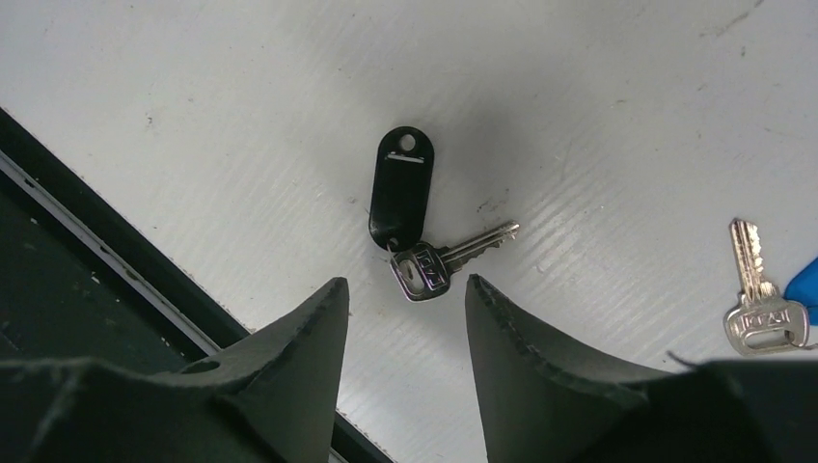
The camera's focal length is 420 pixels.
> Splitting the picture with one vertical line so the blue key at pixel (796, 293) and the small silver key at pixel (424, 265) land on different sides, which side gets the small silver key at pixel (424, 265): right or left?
left
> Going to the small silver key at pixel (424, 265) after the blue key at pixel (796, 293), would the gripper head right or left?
left
